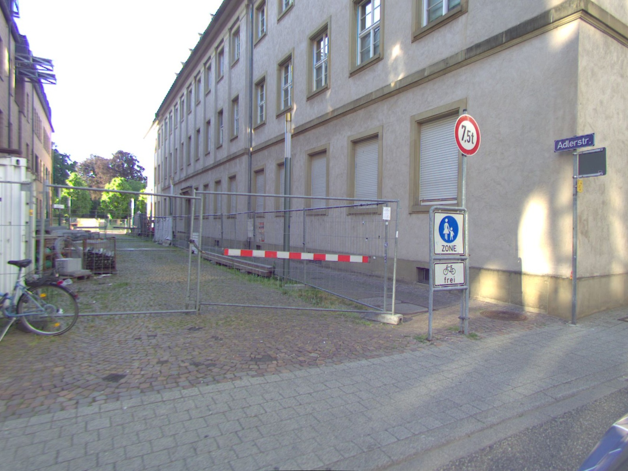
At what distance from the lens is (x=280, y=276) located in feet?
37.9

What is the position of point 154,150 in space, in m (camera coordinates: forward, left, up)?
(48.84, 20.11, 10.25)

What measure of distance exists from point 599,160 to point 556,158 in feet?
2.54

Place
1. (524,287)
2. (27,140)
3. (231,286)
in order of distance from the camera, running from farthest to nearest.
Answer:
(27,140), (231,286), (524,287)

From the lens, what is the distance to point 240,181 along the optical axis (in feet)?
66.3

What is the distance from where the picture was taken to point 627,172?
754 cm

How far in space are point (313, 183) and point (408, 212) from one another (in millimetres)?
5346

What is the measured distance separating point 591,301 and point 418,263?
3686 millimetres

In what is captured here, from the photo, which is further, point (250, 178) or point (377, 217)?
point (250, 178)

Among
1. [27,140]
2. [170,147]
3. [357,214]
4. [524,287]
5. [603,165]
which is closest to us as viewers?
[603,165]

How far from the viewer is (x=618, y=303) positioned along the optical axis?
7.40 m

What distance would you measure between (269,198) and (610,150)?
42.7 feet

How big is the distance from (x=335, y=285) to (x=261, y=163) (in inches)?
393

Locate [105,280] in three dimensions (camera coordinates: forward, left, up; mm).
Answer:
(9799, 5250, -1083)

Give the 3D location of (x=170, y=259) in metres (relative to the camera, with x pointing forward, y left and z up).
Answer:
(15.15, 5.58, -0.90)

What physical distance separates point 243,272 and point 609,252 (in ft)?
30.6

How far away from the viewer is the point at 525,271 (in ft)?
24.1

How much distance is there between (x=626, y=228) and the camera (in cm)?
758

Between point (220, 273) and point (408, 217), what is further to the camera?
point (220, 273)

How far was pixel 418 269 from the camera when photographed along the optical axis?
31.9 feet

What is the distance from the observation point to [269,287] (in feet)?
30.1

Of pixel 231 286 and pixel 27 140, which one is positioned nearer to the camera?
pixel 231 286

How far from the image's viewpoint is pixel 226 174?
22281 mm
